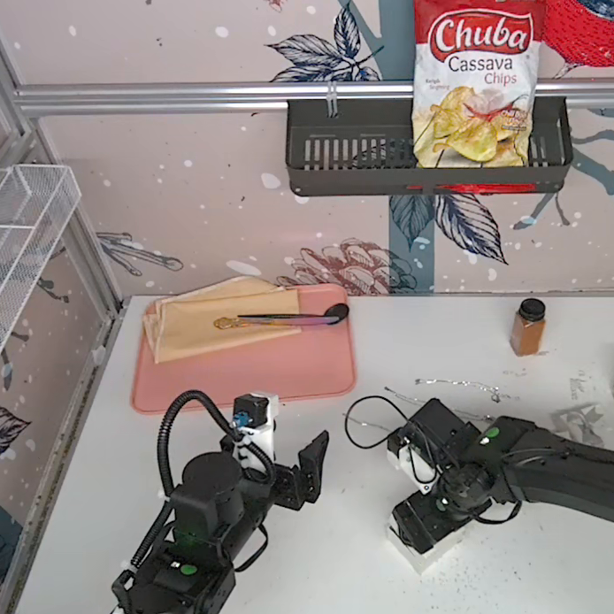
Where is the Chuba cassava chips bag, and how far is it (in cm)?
(477, 42), 84.5 cm
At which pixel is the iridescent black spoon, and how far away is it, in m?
(339, 313), 1.189 m
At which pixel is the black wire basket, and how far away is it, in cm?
(337, 147), 95.5 cm
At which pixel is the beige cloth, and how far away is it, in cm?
(180, 326), 118.5 cm
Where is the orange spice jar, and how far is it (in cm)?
(528, 332), 110.4 cm
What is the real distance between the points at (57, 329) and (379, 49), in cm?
70.7
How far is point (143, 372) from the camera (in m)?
1.12
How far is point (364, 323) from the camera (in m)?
1.19
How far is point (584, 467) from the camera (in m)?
0.58
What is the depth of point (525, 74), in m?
0.86
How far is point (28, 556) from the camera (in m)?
0.96
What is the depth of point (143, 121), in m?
1.00
